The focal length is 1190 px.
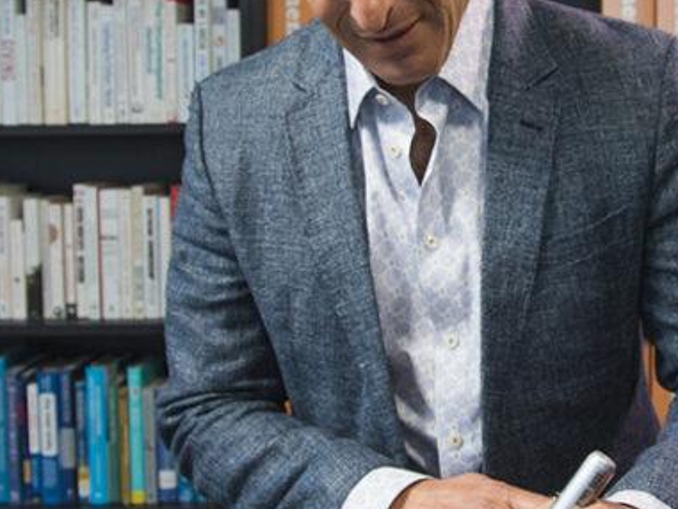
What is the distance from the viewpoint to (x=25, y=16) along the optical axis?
2.41 meters

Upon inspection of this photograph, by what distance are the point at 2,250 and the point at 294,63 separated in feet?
4.47

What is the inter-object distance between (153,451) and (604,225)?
150 centimetres

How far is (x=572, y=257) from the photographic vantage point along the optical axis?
44.4 inches

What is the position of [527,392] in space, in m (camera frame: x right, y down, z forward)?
(0.18, 0.13, 1.13)

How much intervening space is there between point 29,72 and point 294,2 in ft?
1.81

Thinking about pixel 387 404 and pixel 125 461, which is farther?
pixel 125 461

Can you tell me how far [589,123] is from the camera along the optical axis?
115 centimetres

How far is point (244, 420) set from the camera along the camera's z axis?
3.75ft

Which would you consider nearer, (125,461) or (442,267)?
(442,267)

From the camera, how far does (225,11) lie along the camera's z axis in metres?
2.38

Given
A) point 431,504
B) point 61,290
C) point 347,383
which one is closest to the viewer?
point 431,504

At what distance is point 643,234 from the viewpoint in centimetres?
116

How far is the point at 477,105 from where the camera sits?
1.17 meters

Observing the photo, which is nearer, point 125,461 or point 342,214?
point 342,214

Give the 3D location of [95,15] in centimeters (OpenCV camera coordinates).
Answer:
(-48, -47, 239)

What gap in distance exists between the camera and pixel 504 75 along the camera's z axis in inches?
45.7

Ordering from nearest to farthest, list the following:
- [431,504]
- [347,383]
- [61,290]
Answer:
1. [431,504]
2. [347,383]
3. [61,290]

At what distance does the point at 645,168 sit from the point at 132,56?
1.48 metres

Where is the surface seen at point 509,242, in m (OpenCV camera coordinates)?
(0.16, -0.01, 1.12)

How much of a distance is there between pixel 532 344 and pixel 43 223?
1522mm

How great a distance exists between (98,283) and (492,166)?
144cm

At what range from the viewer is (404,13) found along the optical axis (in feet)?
3.57
